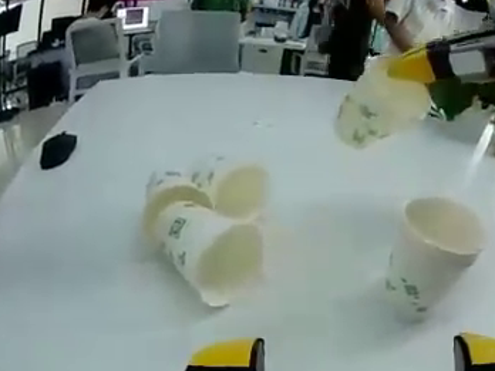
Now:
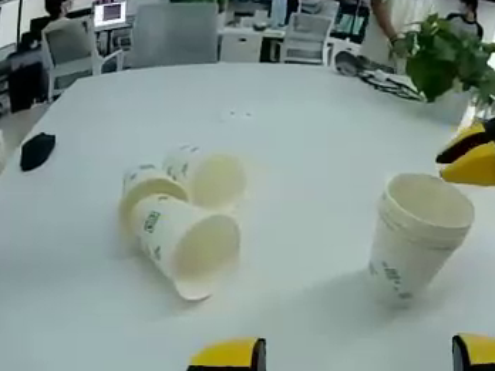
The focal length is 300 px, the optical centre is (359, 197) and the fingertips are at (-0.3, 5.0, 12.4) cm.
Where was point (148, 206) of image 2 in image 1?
[174, 212]
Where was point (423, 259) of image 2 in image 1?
[438, 275]
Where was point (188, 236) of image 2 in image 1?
[214, 245]
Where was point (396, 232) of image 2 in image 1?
[413, 248]
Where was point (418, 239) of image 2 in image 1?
[435, 256]
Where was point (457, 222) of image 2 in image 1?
[472, 240]
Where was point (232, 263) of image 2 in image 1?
[255, 272]
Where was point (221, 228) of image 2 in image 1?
[246, 239]
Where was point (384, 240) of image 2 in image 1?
[402, 257]
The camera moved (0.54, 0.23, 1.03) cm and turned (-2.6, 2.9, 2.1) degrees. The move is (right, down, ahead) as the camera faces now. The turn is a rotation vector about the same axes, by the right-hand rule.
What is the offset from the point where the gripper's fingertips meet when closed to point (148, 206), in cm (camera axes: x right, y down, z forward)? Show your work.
Match in image 1: (174, 212)
Lens distortion: too large to triangulate
Depth by eye ≈ 20.3 cm
Right of the camera ≈ -17.4 cm
Down from the camera ≈ 0.8 cm
Offset = (right, down, depth) − fingertips = (-17.4, 0.8, 20.3) − (-0.3, 5.0, 12.4) = (-17.1, -4.2, 7.9) cm
Between the fingers? no
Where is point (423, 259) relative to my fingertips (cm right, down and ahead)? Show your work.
Match in image 1: (438, 275)
Lens distortion: small
Corrected for the turn = (438, 275) rotated by (2.6, -2.9, -2.1) degrees = (424, 257)
Parallax in y = 257 − 259 = -2 px, too small to triangulate
Depth by eye ≈ 20.5 cm
Right of the camera ≈ 4.5 cm
Down from the camera ≈ 4.4 cm
Offset = (right, down, depth) − fingertips = (4.5, 4.4, 20.5) − (-0.3, 5.0, 12.4) = (4.8, -0.6, 8.1) cm
Between the fingers? no
